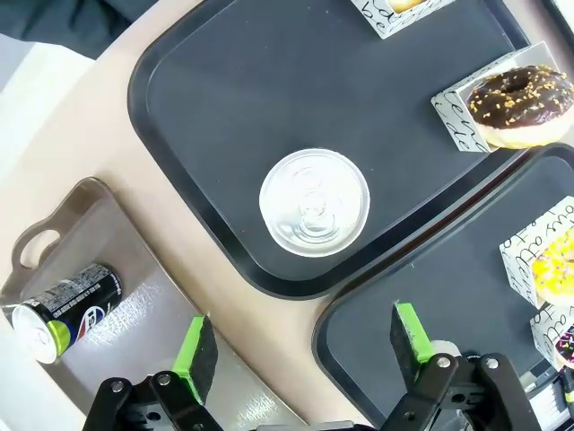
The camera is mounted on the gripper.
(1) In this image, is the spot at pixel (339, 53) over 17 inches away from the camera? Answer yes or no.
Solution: no
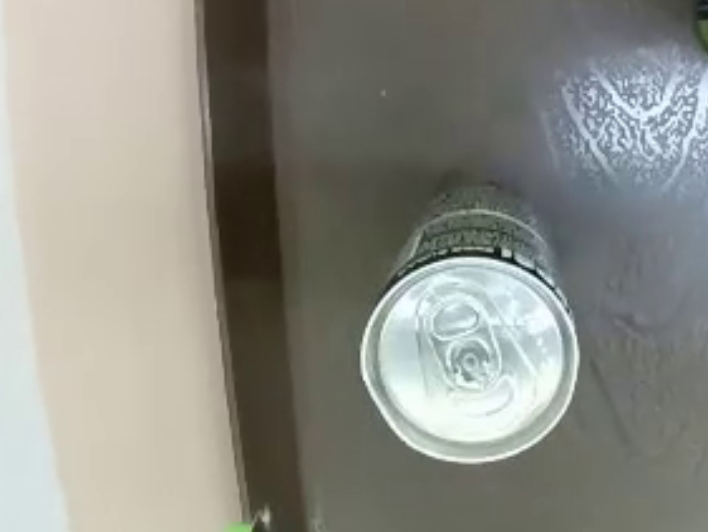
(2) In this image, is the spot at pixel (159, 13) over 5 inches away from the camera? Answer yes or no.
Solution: yes
